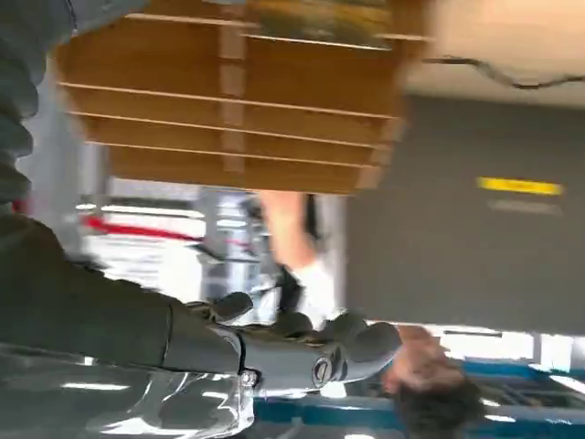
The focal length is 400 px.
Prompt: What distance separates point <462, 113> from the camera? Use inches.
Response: Close to 16.2 in.

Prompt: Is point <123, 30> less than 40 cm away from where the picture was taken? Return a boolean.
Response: true

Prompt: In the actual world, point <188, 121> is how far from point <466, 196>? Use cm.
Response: Around 27.0 cm.

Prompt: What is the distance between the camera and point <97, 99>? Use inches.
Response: Point <97, 99> sits about 9.8 in away.

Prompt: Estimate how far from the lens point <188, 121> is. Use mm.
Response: 251 mm or so.

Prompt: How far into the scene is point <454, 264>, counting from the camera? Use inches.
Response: 14.0 in from the camera.

